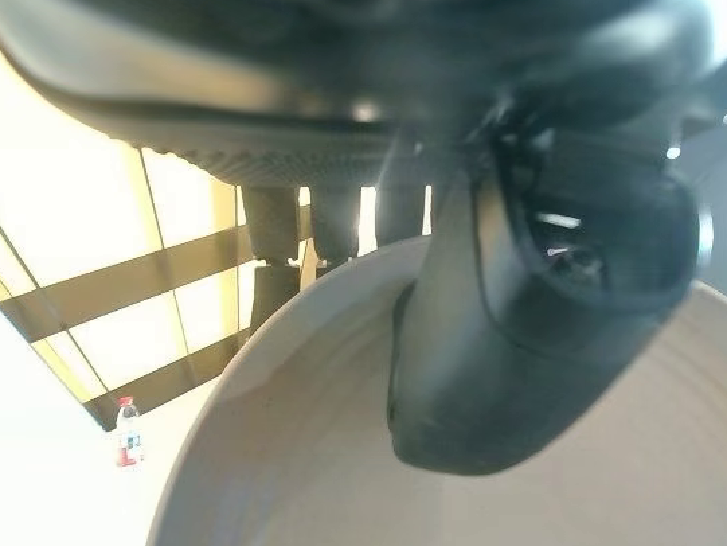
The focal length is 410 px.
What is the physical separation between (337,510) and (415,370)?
0.056m

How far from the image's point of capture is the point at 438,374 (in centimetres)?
6.6

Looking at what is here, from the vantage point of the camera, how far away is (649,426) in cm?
11.4

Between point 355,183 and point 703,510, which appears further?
point 703,510

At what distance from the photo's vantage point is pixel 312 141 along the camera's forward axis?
6.2 centimetres

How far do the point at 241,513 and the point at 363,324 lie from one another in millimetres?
52

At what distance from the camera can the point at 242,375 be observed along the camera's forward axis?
0.095m

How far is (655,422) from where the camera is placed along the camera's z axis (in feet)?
0.375

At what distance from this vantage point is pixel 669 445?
11.2 centimetres

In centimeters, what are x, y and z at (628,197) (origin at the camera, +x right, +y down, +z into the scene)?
(3.4, -1.0, 5.1)

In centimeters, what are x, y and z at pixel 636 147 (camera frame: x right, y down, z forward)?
(3.6, -1.6, 5.3)

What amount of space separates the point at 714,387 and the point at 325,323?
114mm

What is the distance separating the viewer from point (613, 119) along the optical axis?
53 millimetres

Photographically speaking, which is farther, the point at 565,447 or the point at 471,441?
the point at 565,447

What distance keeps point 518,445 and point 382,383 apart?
0.043m

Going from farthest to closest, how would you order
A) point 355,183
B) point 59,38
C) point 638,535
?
point 638,535, point 355,183, point 59,38

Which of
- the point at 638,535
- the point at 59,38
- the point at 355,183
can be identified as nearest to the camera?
the point at 59,38

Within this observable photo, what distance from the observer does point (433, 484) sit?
0.108 metres

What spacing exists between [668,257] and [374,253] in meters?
0.061

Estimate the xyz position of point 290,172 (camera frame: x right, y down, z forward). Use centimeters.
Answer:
(-1.2, -1.7, 7.4)

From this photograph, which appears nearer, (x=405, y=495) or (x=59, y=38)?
(x=59, y=38)

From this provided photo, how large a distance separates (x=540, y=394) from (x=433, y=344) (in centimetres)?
1.7

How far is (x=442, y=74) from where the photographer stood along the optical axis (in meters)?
0.051
